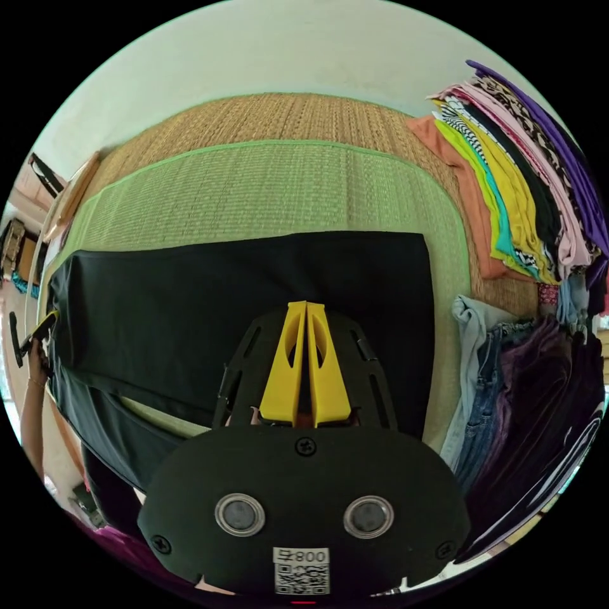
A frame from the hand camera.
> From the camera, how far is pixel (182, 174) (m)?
I'd estimate 0.241 m.
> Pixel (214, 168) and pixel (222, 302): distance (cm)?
Around 26.3 cm, point to point.
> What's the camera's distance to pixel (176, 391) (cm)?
Close to 20.7 cm.
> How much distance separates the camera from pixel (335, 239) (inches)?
It's 9.2 in away.
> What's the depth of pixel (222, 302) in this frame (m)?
Close to 0.219 m.
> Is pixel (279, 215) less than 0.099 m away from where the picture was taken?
No.
